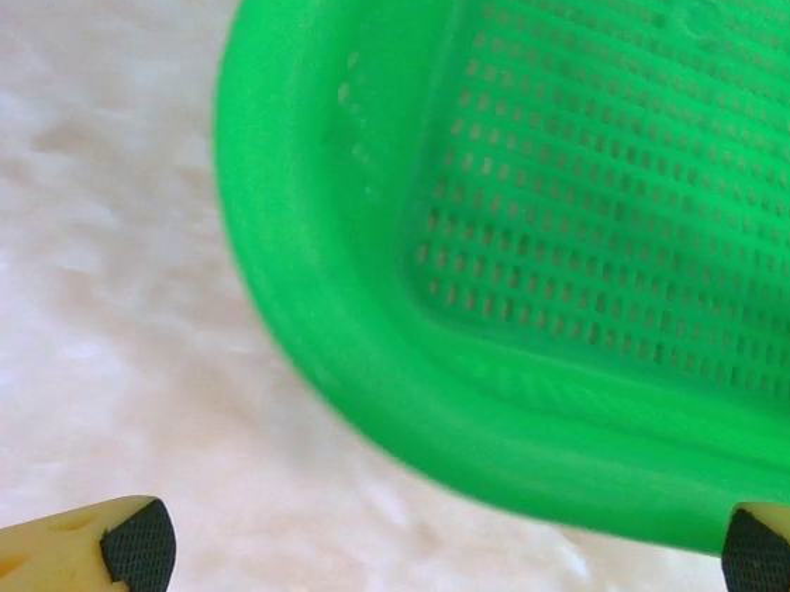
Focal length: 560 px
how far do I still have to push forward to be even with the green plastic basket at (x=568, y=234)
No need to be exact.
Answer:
I'd say 0.13 meters.
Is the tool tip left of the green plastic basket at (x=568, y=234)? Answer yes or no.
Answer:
yes
